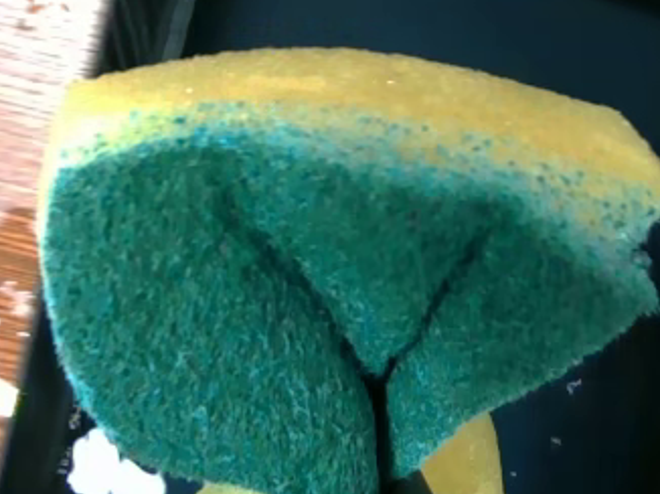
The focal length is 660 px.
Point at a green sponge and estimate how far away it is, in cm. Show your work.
Position in the image: (341, 219)
Edges: (41, 227), (602, 346)
Size in pixels = sqrt((602 - 41)**2 + (346 - 227)**2) = 573 px
Physical size ~ 6.3 cm
Distance = focal length * physical size / size in pixels = 660 * 6.3 / 573 = 7.3 cm
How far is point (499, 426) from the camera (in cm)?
20.1
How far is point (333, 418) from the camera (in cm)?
7.6
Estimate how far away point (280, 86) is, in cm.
7.0
